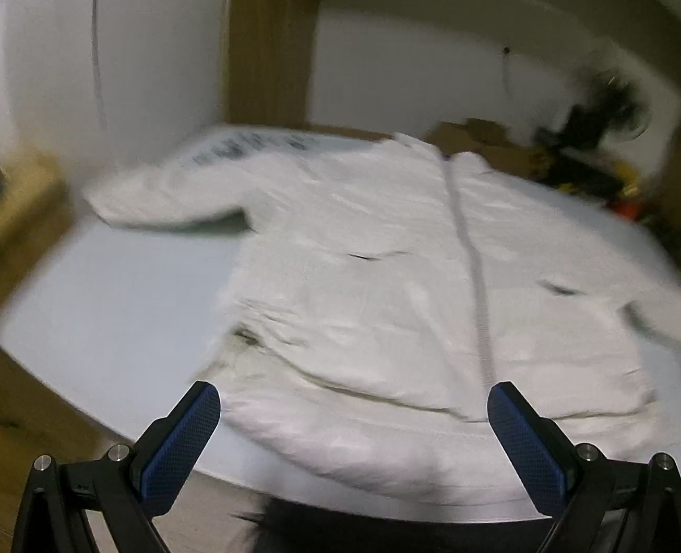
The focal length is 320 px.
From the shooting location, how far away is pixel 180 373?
0.894ft

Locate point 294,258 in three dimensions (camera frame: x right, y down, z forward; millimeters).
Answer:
(-53, -21, 367)

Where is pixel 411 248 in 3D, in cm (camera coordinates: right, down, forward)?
(9.0, -3.6, 40.0)

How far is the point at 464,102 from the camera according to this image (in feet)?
5.241

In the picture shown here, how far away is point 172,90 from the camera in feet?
1.933

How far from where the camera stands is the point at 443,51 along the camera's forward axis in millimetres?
1426

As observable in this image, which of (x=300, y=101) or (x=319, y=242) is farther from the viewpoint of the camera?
(x=300, y=101)

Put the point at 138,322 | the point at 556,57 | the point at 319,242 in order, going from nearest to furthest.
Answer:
the point at 138,322
the point at 319,242
the point at 556,57

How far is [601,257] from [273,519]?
699mm

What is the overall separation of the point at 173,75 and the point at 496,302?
80.6cm

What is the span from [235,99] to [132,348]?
0.920 metres

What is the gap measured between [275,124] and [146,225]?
110.5 cm

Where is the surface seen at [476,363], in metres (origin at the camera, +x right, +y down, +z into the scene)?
(0.132, 0.084, 0.282)

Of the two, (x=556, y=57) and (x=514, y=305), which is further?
(x=556, y=57)

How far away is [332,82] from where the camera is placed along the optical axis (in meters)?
1.696

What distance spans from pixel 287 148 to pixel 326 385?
1.979ft

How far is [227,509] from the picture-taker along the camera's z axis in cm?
58.3

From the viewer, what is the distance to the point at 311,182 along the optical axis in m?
0.518

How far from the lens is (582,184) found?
1.318 meters

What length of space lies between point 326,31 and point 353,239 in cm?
178.1

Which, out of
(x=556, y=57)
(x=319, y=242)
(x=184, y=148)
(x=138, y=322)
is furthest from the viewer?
(x=556, y=57)

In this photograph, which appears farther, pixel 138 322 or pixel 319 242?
pixel 319 242

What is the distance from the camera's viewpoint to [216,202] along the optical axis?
46.6cm
